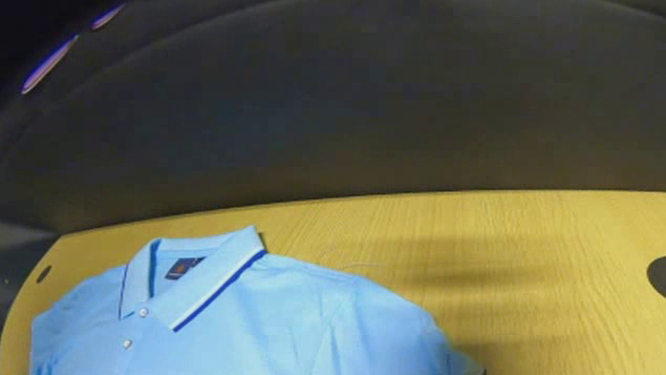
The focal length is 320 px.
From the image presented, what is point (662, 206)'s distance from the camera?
0.182 meters

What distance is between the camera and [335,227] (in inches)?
11.28

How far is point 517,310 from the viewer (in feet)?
0.482

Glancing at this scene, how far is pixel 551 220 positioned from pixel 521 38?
0.560 feet

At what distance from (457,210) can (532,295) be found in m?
0.115

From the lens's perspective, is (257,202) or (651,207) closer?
(651,207)

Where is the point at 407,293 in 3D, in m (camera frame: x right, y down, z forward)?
(0.047, 0.077, 0.189)

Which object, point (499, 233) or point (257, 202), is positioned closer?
point (499, 233)

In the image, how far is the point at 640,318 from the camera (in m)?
0.102

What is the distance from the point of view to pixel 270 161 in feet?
1.041

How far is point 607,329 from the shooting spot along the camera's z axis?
10.8 centimetres

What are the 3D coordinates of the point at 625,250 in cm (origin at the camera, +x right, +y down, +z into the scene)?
(21.0, 4.0, 15.4)

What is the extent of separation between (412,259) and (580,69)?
0.682 ft

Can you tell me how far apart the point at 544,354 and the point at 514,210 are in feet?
0.495

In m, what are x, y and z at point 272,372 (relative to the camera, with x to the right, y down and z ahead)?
(-0.047, 0.115, 0.157)

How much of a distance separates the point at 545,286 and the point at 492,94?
0.163 meters

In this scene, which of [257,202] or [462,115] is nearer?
[462,115]

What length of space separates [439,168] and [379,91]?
0.337ft

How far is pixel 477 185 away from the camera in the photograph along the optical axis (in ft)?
0.905

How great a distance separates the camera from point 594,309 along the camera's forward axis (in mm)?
124

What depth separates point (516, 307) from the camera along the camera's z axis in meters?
0.149
